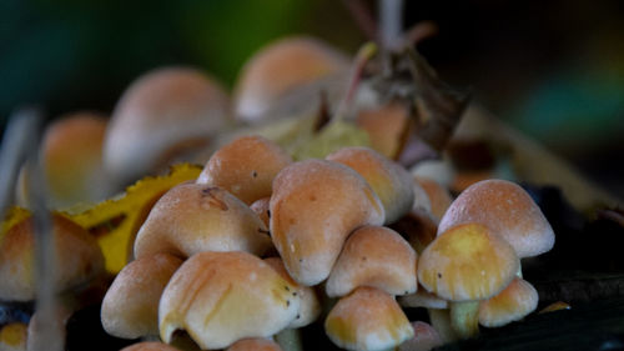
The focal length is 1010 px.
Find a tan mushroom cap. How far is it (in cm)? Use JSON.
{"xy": [226, 300], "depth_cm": 25.3}
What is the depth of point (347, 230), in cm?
27.5
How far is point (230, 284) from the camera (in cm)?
25.4
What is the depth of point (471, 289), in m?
0.258
